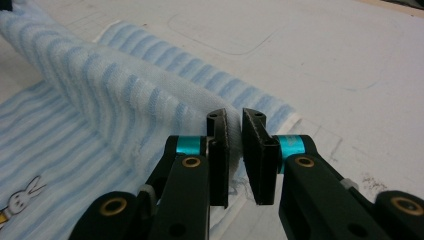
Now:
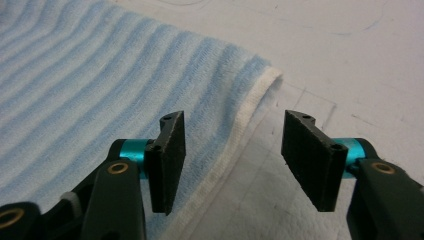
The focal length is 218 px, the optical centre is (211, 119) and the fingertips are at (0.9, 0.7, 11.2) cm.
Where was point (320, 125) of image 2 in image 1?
[329, 151]
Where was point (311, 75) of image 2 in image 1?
[325, 116]
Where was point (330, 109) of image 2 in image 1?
[338, 141]
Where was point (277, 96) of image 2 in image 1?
[301, 128]
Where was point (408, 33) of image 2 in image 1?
[397, 94]
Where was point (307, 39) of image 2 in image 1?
[324, 90]
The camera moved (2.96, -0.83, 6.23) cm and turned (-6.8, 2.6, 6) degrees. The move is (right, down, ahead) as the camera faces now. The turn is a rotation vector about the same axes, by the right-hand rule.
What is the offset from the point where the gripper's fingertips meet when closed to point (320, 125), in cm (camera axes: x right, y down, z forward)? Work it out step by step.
In image 1: (329, 151)
Lens distortion: small
Corrected for the turn = (329, 151) rotated by (6.8, -2.6, -6) degrees = (317, 113)
Shift in y = 113 − 125 = -12 px
Pixels from centre = 113 − 119 = -6 px
Depth = (focal length × move down − pixels from centre × move ahead) / shift = (218 × (-0.83) − (-6) × 6.23) / (-12) = (-180.94 − (-37.38)) / (-12) = -143.56 / (-12) = 12.0 cm
Right of the camera = (x − centre x) × depth / focal length = (320 − 211) × 12.0 / 218 = 6.0 cm
Down from the camera = (y − centre y) × depth / focal length = (125 − 119) × 12.0 / 218 = 0.3 cm
Offset = (right, down, depth) − fingertips = (6.0, 0.3, 12.0) − (0.9, 0.7, 11.2) = (5.1, -0.4, 0.8) cm
If I closed now, would that point be between the fingertips? no
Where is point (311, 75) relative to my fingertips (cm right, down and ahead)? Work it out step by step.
In image 1: (325, 116)
Lens distortion: small
Corrected for the turn = (325, 116) rotated by (6.8, -2.6, -6) degrees = (312, 79)
Shift in y = 79 − 75 = 4 px, too small to triangulate
Depth by eye ≈ 14.2 cm
Right of the camera = (x − centre x) × depth / focal length = (311 − 211) × 14.2 / 218 = 6.5 cm
Down from the camera = (y − centre y) × depth / focal length = (75 − 119) × 14.2 / 218 = -2.9 cm
Offset = (right, down, depth) − fingertips = (6.5, -2.9, 14.2) − (0.9, 0.7, 11.2) = (5.6, -3.6, 3.0) cm
If I closed now, would that point be between the fingertips? no
